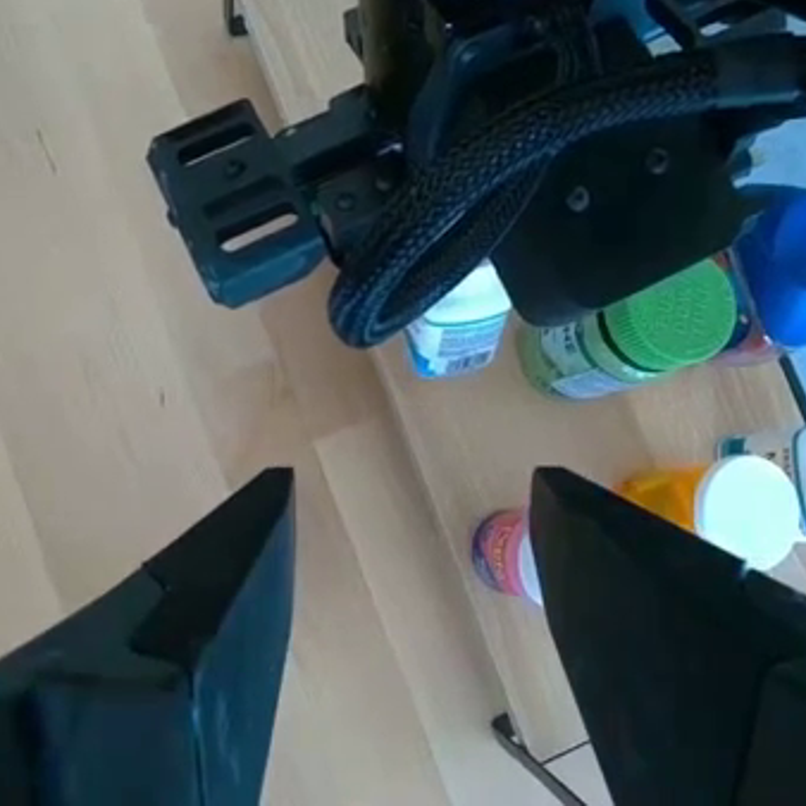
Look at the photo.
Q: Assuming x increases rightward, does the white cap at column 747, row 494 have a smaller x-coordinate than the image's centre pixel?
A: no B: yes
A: A
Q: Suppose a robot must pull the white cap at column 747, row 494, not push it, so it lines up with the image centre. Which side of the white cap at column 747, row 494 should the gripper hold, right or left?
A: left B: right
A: A
